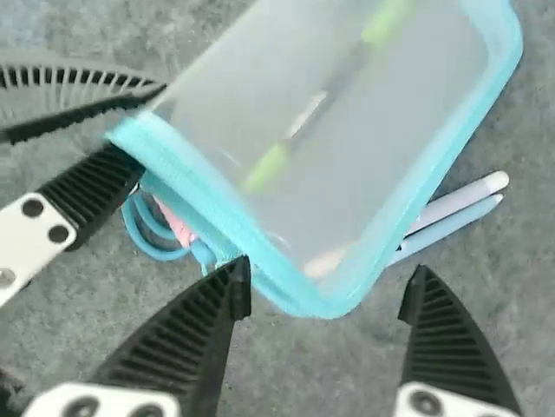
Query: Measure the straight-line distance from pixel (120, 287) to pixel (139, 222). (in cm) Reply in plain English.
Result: Measured in 3D, the distance from pixel (120, 287) to pixel (139, 222) is 4.5cm.
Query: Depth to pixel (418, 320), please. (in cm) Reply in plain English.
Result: Pixel (418, 320) is at a depth of 9.9cm.
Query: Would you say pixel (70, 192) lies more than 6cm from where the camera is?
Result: yes
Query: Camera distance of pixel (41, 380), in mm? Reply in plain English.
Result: The depth of pixel (41, 380) is 266mm.
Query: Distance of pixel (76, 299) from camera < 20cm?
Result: no
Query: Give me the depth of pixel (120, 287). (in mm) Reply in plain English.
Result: Looking through the camera, pixel (120, 287) is about 259mm away.
